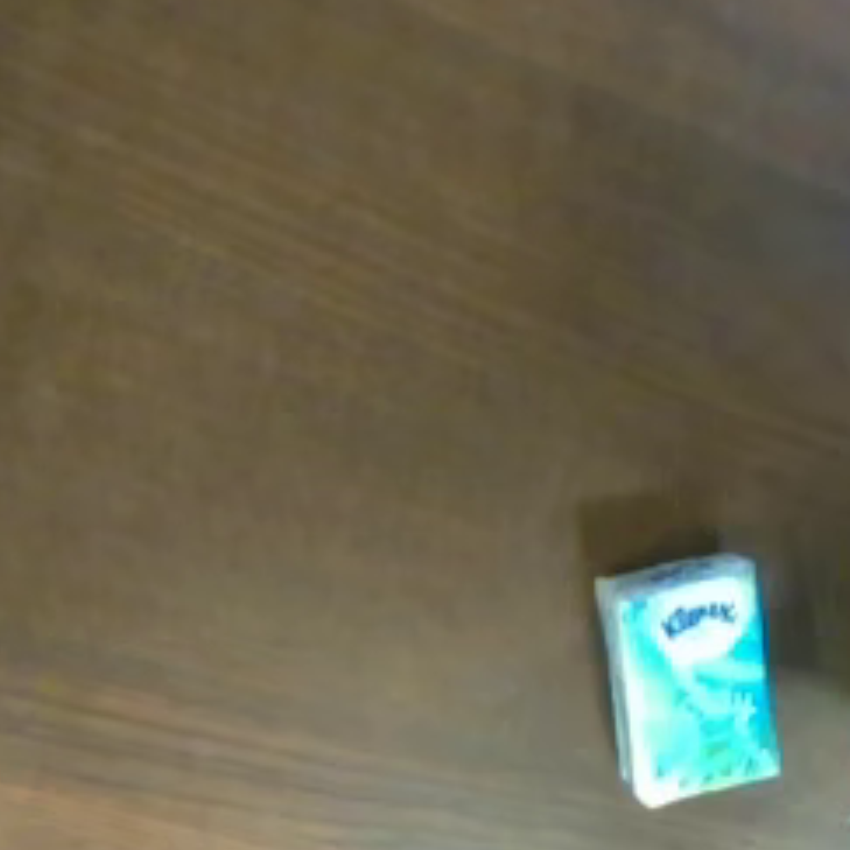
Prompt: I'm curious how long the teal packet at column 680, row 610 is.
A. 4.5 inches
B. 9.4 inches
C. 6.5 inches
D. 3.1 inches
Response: D. 3.1 inches

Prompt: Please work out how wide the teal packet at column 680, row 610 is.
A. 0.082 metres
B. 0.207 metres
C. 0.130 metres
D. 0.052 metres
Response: D. 0.052 metres

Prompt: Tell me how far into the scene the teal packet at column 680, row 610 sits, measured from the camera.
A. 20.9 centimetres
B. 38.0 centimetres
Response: B. 38.0 centimetres

